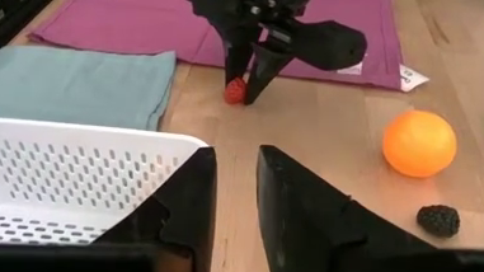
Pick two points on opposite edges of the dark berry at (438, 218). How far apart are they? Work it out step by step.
Physical size ≈ 2.2 cm
Edge pixels: (438, 205), (438, 237)
Size in pixels = 237 − 205 = 32 px
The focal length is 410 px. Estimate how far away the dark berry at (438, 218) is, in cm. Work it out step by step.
Distance = focal length × physical size / size in pixels = 410 × 2.2 / 32 = 28.2 cm
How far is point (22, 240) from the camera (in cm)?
30.1
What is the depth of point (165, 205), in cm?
7.2
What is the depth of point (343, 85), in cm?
43.9
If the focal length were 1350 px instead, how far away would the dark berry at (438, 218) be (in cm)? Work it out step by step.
Distance = focal length × physical size / size in pixels = 1350 × 2.2 / 32 = 92.8 cm
